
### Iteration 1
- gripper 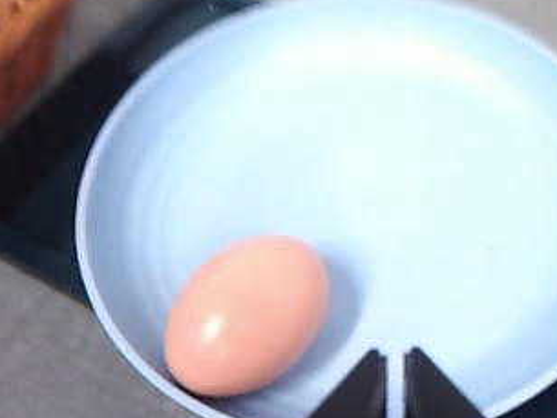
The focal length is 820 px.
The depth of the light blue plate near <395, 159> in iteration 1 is 32.8 centimetres.
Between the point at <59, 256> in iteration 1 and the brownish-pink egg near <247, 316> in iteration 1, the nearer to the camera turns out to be the brownish-pink egg near <247, 316> in iteration 1.

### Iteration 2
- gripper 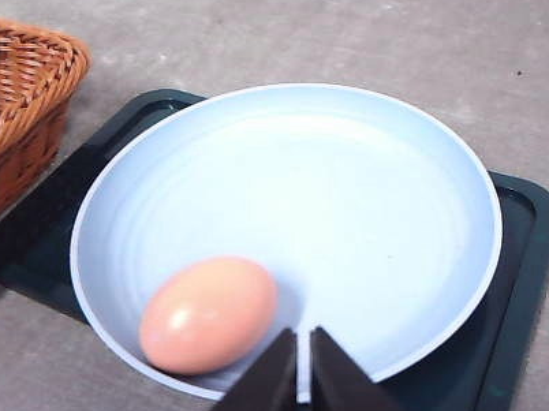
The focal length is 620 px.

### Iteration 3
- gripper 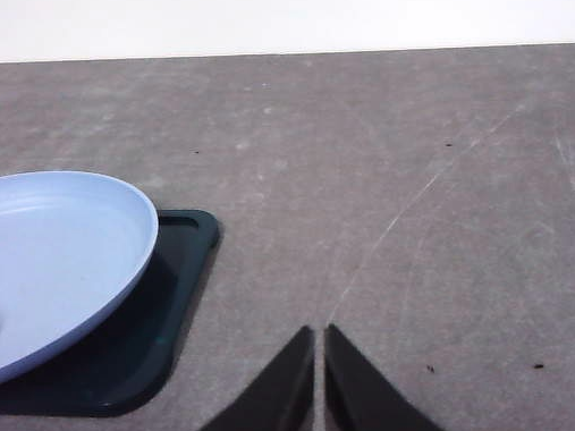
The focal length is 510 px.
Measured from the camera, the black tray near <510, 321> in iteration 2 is 26.6 centimetres away.
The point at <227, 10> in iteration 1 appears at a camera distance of 39.5 centimetres.
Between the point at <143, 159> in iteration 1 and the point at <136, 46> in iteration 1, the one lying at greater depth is the point at <136, 46> in iteration 1.
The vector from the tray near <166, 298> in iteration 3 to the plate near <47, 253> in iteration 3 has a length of 9.5 centimetres.
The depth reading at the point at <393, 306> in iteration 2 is 27.4 centimetres.
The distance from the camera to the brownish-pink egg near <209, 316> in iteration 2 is 24.1 centimetres.
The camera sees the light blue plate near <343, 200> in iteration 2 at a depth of 32.2 centimetres.
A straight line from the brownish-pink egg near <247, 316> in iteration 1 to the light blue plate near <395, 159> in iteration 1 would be 10.5 centimetres long.
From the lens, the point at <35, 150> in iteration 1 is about 35.4 centimetres away.
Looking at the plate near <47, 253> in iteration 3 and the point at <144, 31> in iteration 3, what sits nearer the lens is the plate near <47, 253> in iteration 3.
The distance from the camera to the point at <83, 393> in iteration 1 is 29.6 centimetres.
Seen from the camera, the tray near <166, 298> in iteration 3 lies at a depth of 30.1 centimetres.
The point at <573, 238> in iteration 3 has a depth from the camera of 32.7 centimetres.
